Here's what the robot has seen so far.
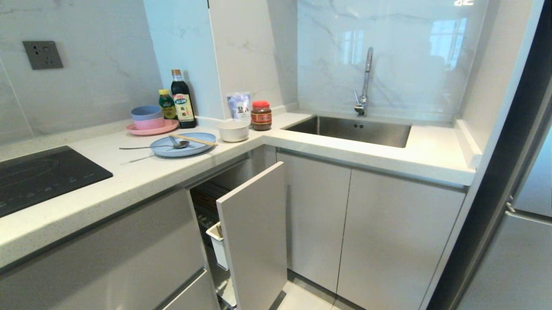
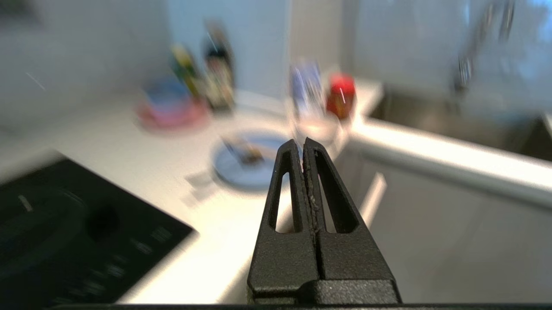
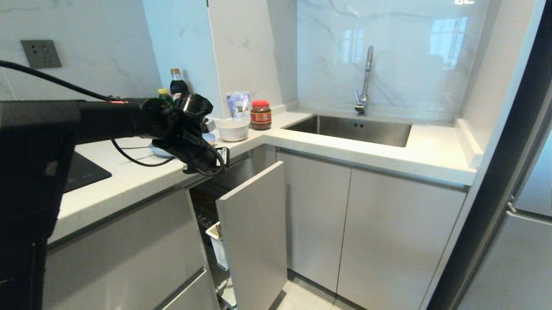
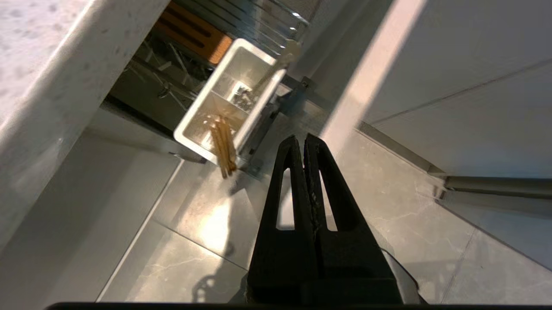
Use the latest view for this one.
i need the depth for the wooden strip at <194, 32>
around 40.3 cm
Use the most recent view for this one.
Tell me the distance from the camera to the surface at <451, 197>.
around 97.1 cm
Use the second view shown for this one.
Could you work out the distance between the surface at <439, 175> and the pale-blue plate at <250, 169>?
around 47.9 cm
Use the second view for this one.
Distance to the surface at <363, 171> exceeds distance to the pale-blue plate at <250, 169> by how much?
around 19.7 cm
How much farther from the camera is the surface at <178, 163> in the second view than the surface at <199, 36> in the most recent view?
23.0 cm
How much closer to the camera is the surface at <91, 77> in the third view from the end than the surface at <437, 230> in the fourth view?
26.7 cm
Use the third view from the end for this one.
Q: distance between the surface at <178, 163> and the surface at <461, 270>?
around 84.9 cm
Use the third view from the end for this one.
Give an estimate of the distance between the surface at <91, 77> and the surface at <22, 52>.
around 14.9 cm
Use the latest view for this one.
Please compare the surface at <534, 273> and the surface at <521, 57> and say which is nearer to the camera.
the surface at <521, 57>
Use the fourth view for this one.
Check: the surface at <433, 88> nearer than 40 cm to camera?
no
